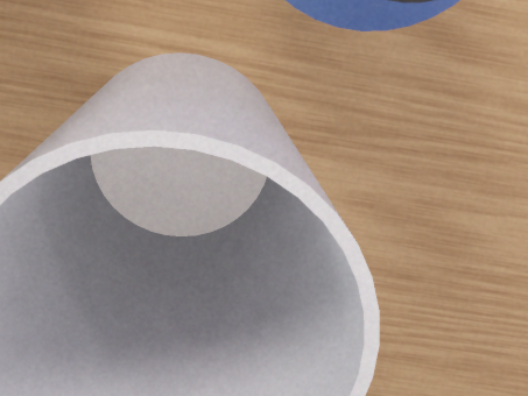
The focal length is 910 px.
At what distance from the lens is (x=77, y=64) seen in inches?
10.65

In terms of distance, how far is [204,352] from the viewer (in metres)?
0.237

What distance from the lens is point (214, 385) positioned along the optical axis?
0.224 m

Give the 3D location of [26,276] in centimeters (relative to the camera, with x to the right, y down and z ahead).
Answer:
(-5.7, 1.9, 21.8)

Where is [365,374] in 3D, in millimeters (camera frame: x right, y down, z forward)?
(20, 35, 182)

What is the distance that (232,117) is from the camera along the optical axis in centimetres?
18.9

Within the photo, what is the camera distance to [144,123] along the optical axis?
0.549 ft

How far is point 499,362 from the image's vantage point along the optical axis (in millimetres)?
317

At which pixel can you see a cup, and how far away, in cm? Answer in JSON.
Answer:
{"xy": [158, 286], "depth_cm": 26.4}

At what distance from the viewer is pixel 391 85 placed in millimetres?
277

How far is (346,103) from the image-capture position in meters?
0.279
